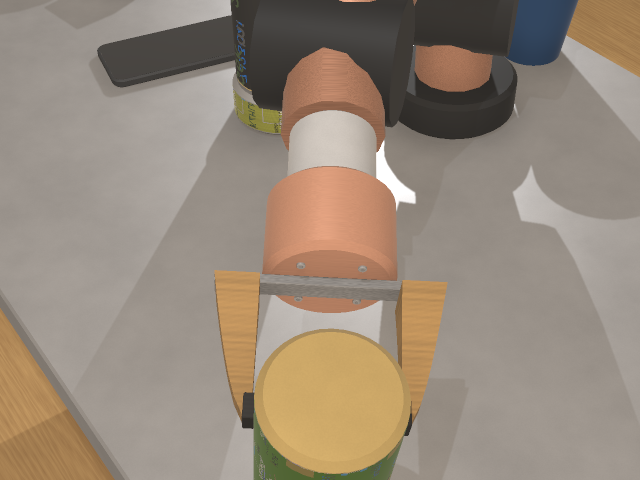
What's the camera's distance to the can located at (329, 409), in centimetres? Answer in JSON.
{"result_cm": 46.3}

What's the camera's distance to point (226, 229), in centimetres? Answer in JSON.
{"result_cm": 76.4}

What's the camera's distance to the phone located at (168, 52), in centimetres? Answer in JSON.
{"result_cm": 93.7}

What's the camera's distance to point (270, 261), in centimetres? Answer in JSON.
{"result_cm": 55.4}

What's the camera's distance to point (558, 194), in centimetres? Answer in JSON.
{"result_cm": 79.0}

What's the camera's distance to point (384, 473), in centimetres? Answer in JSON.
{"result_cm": 48.3}

